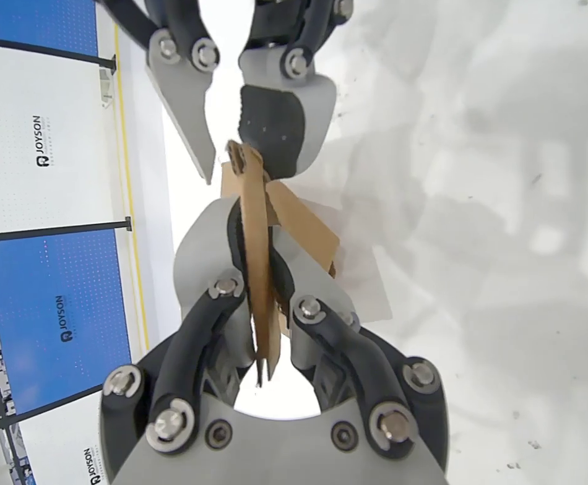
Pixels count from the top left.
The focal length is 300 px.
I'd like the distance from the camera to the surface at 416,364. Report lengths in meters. 0.081
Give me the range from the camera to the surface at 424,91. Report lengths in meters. 0.177
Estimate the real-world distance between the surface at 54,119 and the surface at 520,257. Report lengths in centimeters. 290.5
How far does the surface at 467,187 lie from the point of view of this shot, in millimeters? 171
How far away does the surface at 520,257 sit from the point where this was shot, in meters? 0.158
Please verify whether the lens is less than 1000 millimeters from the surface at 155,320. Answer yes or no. No.
